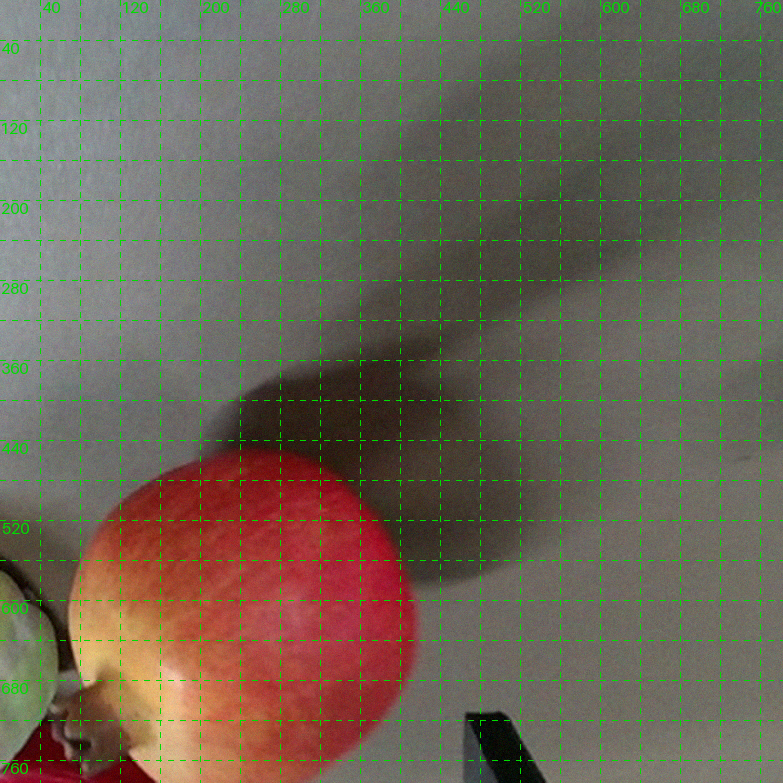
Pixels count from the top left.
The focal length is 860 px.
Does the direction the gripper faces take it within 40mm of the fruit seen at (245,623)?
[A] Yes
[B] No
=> [A]
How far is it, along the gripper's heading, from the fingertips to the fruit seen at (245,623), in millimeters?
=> 9mm
